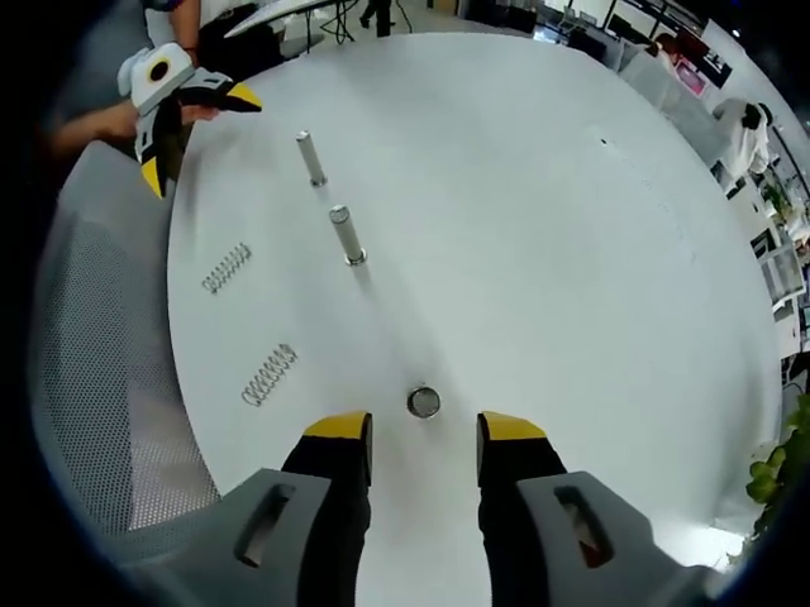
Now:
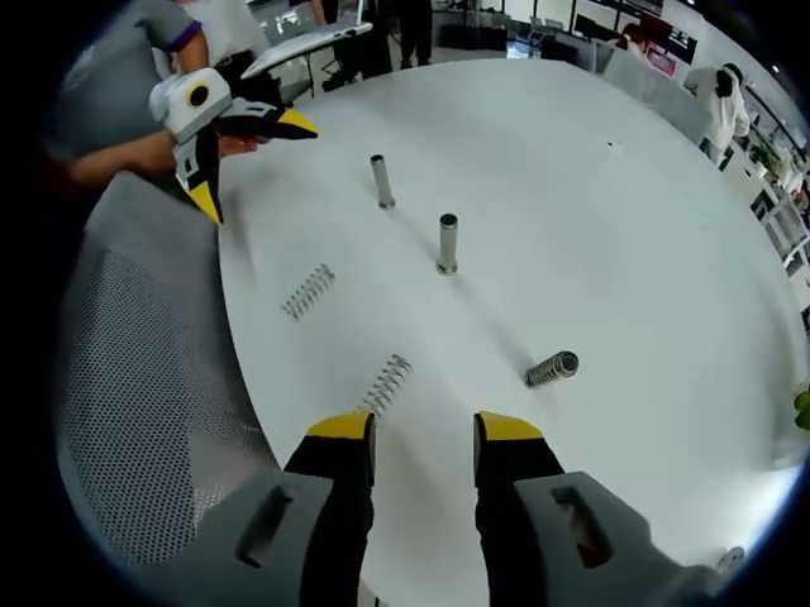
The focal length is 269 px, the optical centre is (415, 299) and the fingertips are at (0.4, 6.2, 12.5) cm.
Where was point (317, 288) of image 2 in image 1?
[234, 266]
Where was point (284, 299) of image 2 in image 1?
[206, 273]
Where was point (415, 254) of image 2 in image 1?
[331, 240]
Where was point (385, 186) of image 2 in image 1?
[314, 163]
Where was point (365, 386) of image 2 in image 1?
[254, 370]
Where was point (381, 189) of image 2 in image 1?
[310, 166]
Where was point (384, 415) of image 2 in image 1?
[268, 403]
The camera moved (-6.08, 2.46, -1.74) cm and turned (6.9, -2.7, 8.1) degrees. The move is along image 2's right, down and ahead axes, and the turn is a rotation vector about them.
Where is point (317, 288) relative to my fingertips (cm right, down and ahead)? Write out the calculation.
Same point in image 1: (234, 266)
Lens distortion: too large to triangulate
Estimated depth ~ 21.4 cm
Right of the camera ~ -8.2 cm
Down from the camera ~ -0.9 cm
Offset = (right, down, depth) - fingertips = (-8.2, -0.9, 21.4) - (0.4, 6.2, 12.5) = (-8.6, -7.1, 8.9) cm
Would the fingertips close on that exact spot? no
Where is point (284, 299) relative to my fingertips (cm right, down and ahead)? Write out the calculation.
Same point in image 1: (206, 273)
Lens distortion: too large to triangulate
Estimated depth ~ 21.3 cm
Right of the camera ~ -11.4 cm
Down from the camera ~ 0.0 cm
Offset = (right, down, depth) - fingertips = (-11.4, 0.0, 21.3) - (0.4, 6.2, 12.5) = (-11.8, -6.2, 8.8) cm
Would the fingertips close on that exact spot? no
